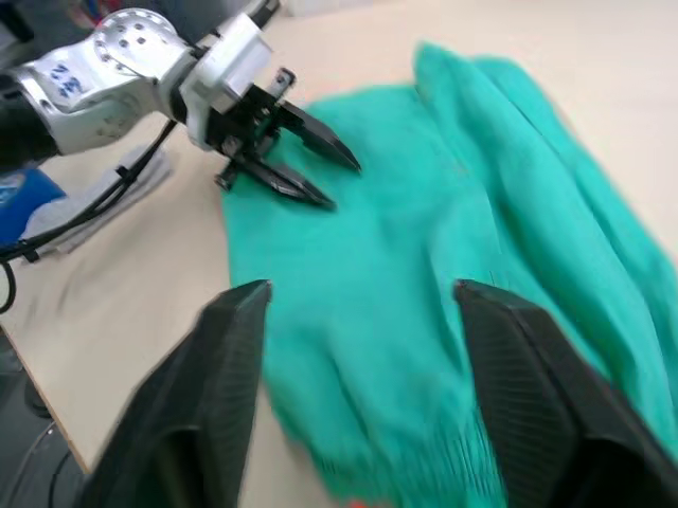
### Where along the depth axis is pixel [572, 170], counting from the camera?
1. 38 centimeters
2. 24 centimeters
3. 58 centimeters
2

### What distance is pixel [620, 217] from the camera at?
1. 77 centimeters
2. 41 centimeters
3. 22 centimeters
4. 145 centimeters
3

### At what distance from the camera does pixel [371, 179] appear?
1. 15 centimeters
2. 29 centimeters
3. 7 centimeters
2

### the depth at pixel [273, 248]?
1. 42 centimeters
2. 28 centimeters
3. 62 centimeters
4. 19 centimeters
2

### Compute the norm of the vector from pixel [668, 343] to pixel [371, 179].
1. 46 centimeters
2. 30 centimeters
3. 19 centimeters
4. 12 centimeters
3

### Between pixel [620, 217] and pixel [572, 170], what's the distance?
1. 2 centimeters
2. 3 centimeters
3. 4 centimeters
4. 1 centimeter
3

